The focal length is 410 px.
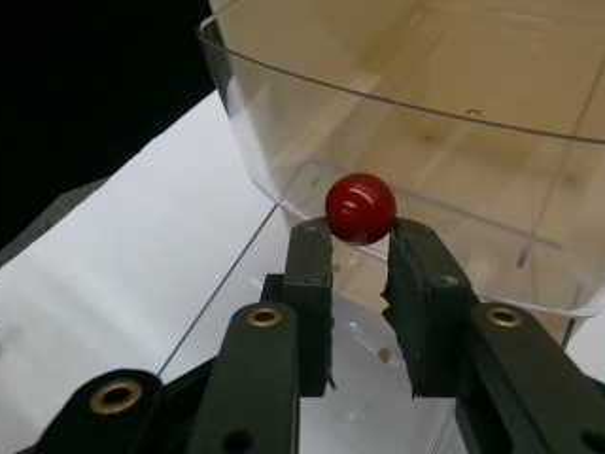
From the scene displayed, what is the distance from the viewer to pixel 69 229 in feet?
1.031

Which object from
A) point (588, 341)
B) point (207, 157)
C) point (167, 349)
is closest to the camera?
point (588, 341)

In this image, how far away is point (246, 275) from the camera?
0.261m

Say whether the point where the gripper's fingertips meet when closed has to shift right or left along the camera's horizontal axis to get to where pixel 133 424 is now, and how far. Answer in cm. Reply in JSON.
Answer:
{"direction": "left", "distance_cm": 3.7}

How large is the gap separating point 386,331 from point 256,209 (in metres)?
0.128

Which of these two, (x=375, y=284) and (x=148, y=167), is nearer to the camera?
(x=375, y=284)

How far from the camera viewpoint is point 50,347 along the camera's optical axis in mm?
255

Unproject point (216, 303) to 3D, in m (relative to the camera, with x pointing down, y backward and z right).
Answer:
(0.046, -0.252, -0.052)

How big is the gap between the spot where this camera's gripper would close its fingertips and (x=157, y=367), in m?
0.171

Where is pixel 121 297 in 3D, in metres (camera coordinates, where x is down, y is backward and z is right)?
(0.045, -0.268, -0.114)

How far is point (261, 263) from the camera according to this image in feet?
0.867

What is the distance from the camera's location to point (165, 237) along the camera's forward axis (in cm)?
29.3

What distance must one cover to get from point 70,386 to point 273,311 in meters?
0.219

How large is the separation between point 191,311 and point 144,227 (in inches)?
3.35

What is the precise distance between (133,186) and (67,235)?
5.9 centimetres

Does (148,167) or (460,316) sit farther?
(148,167)

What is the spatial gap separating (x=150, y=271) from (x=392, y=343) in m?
0.163

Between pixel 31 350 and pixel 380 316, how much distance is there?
0.210m

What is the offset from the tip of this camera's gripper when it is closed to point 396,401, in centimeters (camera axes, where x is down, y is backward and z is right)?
(7.9, -8.7, 3.1)

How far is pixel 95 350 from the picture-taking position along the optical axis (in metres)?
0.247

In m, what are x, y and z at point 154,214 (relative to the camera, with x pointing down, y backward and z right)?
(-0.009, -0.309, -0.109)

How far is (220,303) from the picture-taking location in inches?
9.91

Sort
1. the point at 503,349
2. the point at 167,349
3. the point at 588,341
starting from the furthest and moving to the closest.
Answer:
the point at 167,349 → the point at 588,341 → the point at 503,349

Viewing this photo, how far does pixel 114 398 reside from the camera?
0.061m

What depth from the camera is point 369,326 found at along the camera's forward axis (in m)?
0.225

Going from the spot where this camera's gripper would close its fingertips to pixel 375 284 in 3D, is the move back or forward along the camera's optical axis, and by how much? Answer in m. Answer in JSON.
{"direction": "forward", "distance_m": 0.118}
